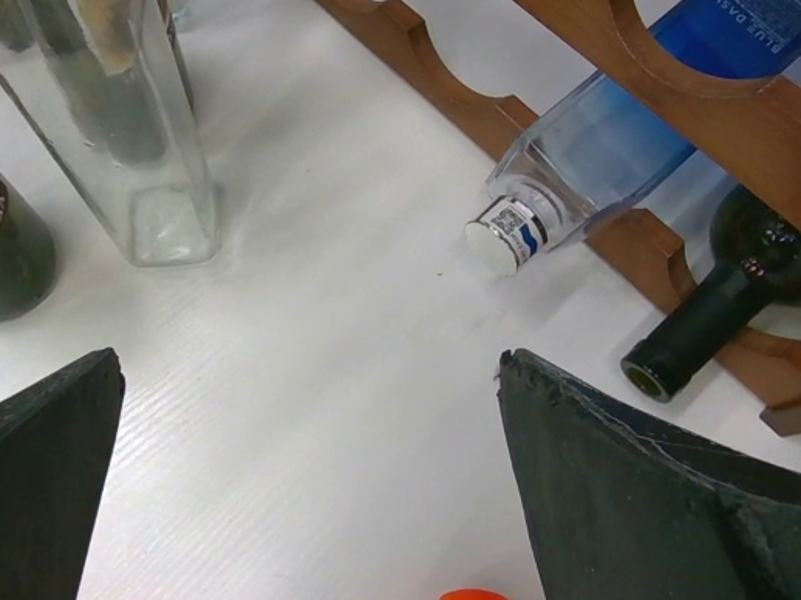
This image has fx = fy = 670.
Judging by the photo, are the gripper fingertips left of the blue bottle or right of it? -> left
Does a forward move of 200 mm leave the gripper's fingertips short of the blue bottle? -> no
In image coordinates, is the wine rack at (758, 122) located right or left of the blue bottle? -> right
